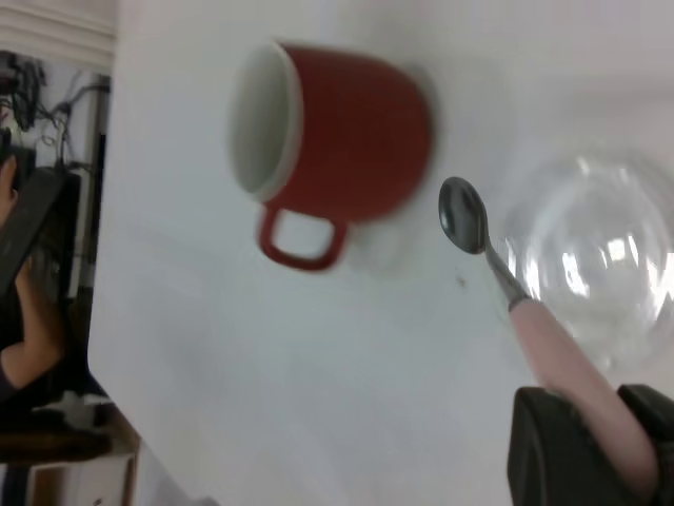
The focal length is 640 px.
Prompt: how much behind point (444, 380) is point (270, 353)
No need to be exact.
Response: Point (270, 353) is 15 cm farther back.

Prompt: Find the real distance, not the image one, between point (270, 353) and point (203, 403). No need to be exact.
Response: Looks like 13 cm.

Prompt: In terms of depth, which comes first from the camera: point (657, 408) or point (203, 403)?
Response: Point (657, 408), by the look of it.

